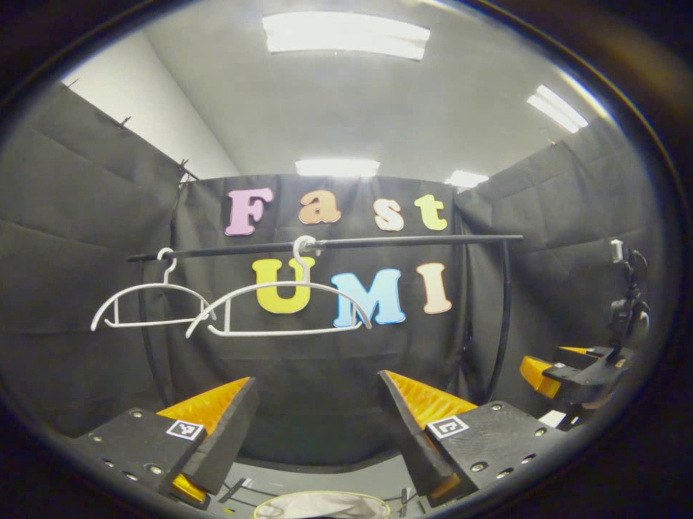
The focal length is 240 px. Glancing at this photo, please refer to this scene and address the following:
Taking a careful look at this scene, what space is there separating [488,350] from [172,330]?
1700mm

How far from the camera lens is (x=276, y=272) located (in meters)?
1.12

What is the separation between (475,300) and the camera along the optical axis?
117.4 centimetres

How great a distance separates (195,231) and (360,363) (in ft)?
4.11

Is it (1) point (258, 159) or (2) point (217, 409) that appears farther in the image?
(1) point (258, 159)

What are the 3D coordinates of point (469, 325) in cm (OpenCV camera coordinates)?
(73.8, 43.1, 116.8)

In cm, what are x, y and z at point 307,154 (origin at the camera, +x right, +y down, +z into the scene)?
(-48.0, -162.1, 278.9)

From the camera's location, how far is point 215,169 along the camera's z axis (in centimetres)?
209.6

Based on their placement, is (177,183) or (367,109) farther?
(367,109)

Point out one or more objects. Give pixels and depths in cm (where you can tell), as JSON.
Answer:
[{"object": "rail", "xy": [358, 244], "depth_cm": 47.5}, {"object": "hamper", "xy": [322, 504]}]

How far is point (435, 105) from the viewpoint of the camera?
164.0 centimetres

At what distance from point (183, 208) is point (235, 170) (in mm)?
2075

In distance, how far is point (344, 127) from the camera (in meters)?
2.15

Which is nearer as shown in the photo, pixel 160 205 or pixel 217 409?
pixel 217 409

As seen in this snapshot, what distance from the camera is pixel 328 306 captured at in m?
1.11

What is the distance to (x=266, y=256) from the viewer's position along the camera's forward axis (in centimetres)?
111.8

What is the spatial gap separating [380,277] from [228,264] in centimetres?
80.3

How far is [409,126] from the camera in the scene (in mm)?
2083
